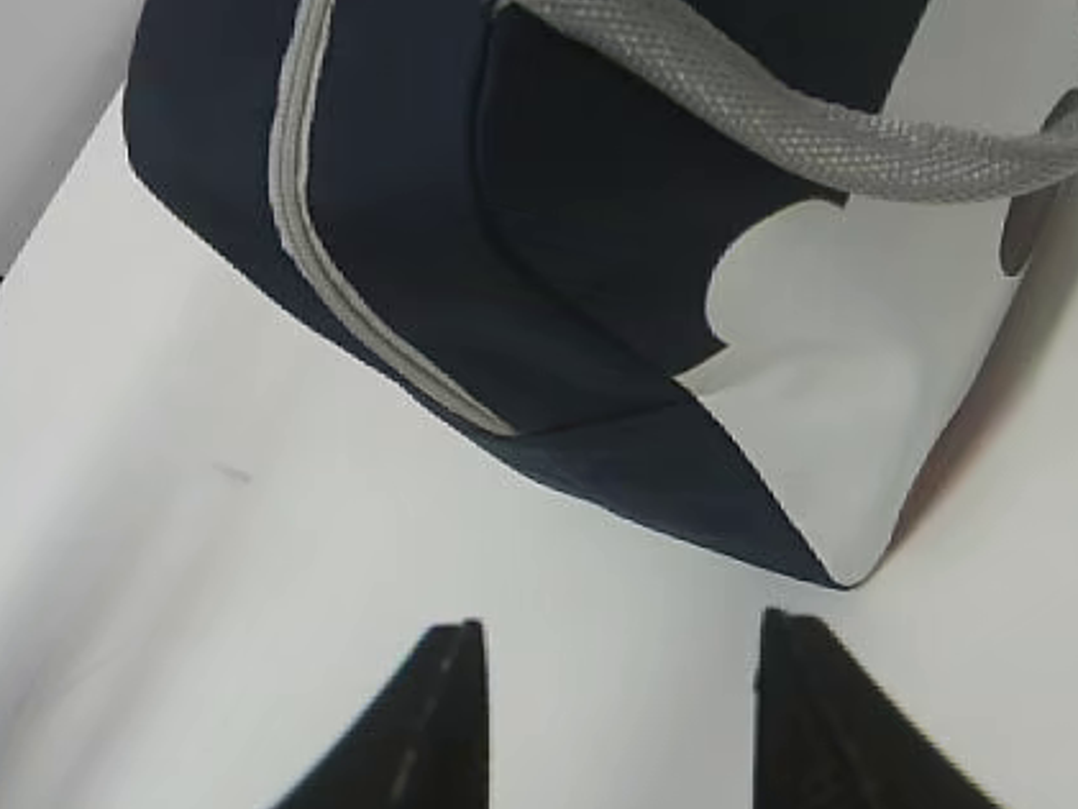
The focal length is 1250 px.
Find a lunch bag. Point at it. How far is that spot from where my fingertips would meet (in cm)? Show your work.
Where the fingertips would meet: at (616, 705), depth: about 12.1 cm
Lunch bag: at (574, 160), depth: about 24.2 cm
Ahead = object depth - fingertip depth = 24.2 - 12.1 = 12.1 cm
Right of the fingertips: about -0.9 cm
Down from the fingertips: about -8.0 cm
Distance = sqrt(ahead^2 + right^2 + down^2) = sqrt(12.1^2 + (-0.9)^2 + (-8.0)^2) = 14.5 cm
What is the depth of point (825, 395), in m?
0.32
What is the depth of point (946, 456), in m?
0.38
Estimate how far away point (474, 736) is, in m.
0.11
